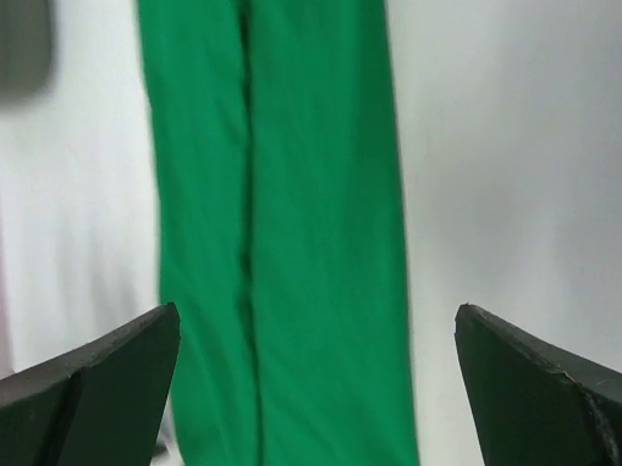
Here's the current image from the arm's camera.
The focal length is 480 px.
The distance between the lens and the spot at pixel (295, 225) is 294 millimetres.
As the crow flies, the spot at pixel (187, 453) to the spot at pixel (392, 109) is 322 millimetres.
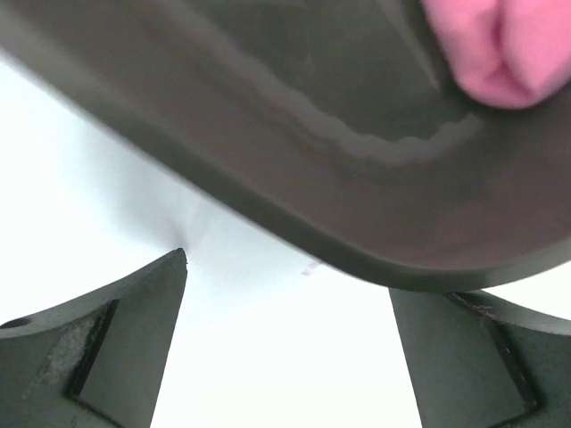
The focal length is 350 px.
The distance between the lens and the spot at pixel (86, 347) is 76 millimetres.
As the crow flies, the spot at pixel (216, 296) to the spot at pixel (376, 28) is 130 millimetres.
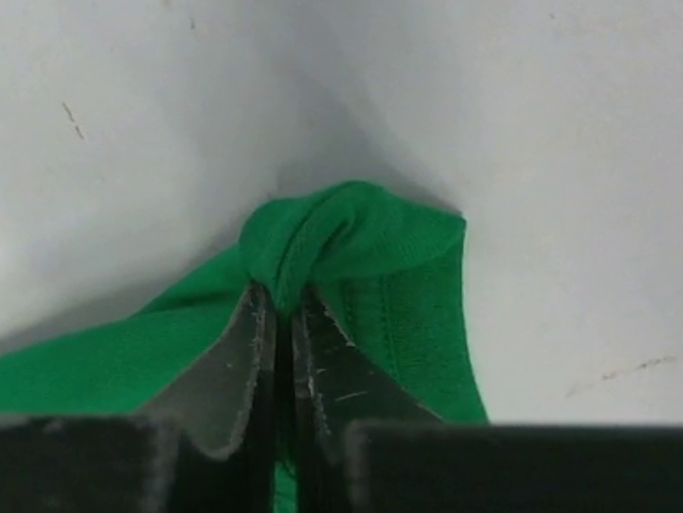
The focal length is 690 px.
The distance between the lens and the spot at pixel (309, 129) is 150 millimetres.
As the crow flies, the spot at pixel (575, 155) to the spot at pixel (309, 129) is 55 millimetres.
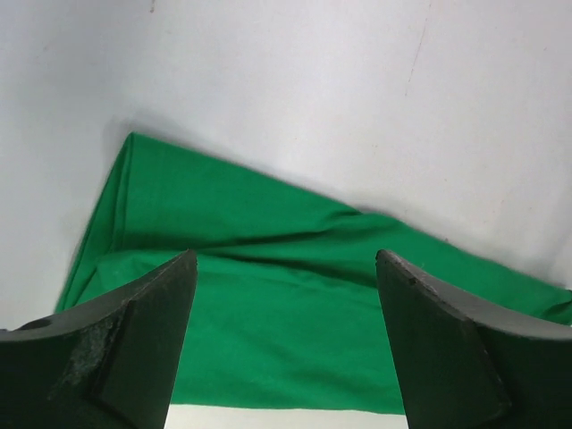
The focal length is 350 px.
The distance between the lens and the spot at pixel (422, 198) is 339 millimetres.
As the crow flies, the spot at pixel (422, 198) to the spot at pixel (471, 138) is 79 millimetres.
